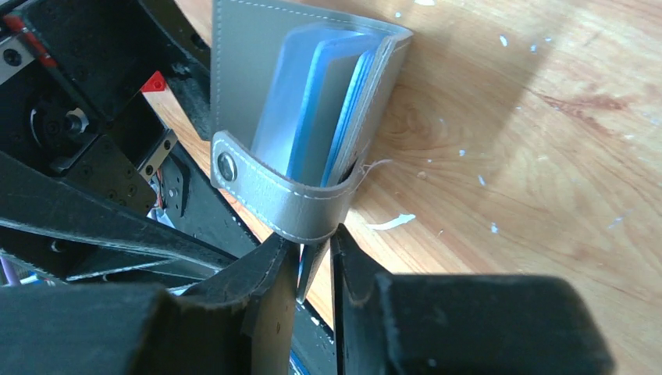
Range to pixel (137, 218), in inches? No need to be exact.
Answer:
5
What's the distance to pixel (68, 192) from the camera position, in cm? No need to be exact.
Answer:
11
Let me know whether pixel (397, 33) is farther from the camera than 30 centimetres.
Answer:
No
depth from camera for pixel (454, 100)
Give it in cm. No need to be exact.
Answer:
14
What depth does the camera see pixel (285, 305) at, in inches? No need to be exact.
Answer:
4
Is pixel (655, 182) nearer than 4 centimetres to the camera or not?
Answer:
No
